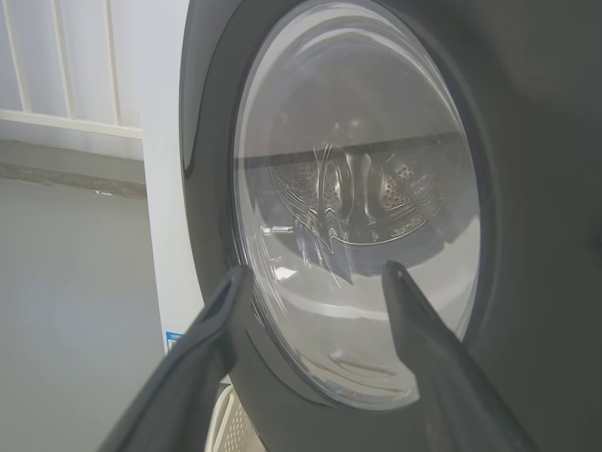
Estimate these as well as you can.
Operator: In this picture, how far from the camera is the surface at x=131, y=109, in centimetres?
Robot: 119.6 cm.
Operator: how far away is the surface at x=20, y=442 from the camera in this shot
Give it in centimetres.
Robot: 51.3 cm.
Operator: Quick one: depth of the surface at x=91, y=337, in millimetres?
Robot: 701 mm.
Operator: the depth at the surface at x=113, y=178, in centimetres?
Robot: 124.9 cm.
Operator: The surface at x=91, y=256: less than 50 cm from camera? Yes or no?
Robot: No.
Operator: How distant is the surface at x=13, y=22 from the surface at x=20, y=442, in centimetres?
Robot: 128.0 cm.
